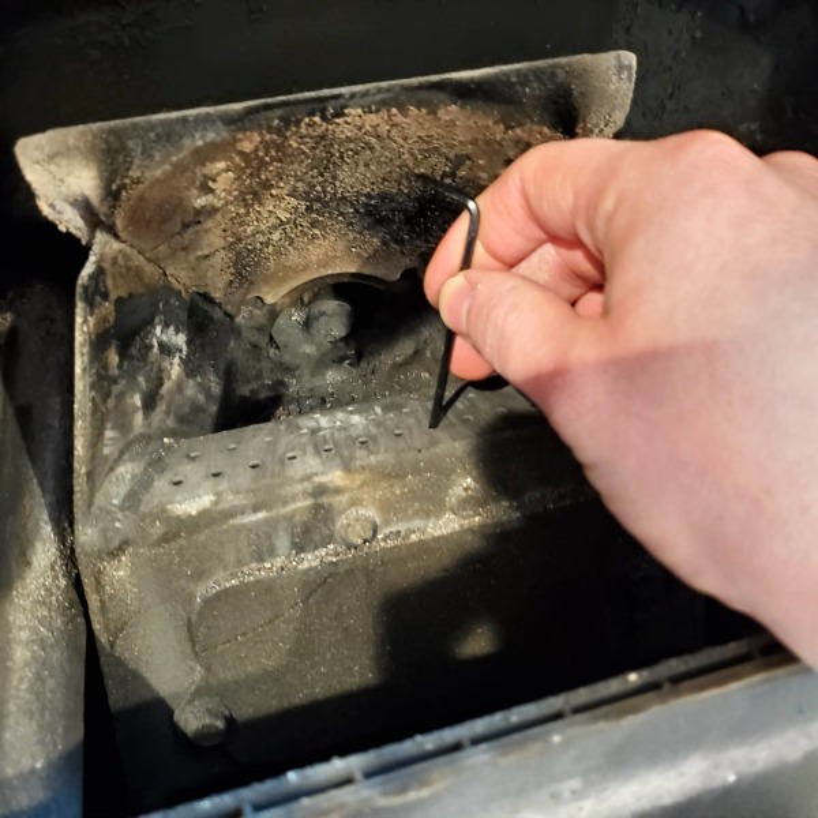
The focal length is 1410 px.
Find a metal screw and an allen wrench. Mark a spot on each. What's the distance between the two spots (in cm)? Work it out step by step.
Metal screw: at (203, 720), depth ≈ 40.9 cm
Allen wrench: at (449, 334), depth ≈ 39.7 cm
Gap across the image ≈ 13.2 cm
Depth gap = 40.9 - 39.7 = 1.2 cm
Distance = √(gap across the image² + depth gap²) = √(13.2² + 1.2²) = 13.3 cm
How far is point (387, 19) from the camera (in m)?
0.406
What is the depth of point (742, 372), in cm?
31.4
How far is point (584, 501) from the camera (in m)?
0.413
